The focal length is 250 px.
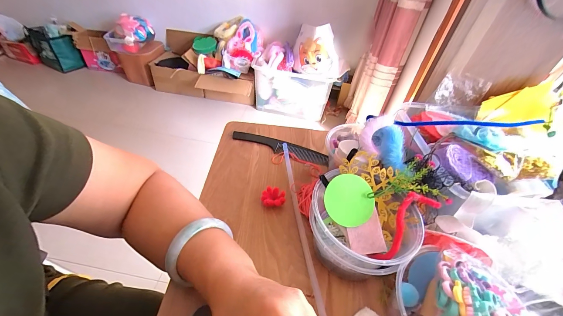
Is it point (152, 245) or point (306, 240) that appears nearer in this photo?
point (152, 245)

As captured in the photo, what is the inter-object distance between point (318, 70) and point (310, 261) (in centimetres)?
134.8

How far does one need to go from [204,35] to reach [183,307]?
1782 millimetres

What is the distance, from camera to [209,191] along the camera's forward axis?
1.188 feet

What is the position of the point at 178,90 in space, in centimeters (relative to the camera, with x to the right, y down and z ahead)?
(-71.3, -47.1, 173.0)

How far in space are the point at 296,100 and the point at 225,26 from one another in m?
0.655

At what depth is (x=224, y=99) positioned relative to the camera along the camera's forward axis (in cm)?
178.2

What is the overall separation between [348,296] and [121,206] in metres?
0.270

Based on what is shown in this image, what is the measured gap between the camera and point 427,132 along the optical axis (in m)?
0.350

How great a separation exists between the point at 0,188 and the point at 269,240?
0.809 feet

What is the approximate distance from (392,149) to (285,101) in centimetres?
138.6

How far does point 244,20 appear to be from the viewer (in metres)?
1.515

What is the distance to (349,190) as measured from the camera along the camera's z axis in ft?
0.921

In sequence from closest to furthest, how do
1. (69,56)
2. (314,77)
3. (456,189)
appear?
(456,189), (314,77), (69,56)

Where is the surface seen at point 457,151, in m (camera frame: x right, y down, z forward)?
(0.216, -0.008, 0.305)

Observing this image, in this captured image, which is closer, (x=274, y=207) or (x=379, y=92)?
(x=274, y=207)

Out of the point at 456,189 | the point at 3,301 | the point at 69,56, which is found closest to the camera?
the point at 3,301

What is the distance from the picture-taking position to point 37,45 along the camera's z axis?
1698 mm

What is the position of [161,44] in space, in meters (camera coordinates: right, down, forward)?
(-0.838, -0.793, 1.731)

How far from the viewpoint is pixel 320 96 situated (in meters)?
1.653

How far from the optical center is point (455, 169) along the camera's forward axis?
294 millimetres

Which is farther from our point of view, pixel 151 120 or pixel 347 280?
pixel 151 120

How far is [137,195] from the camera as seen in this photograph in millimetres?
278
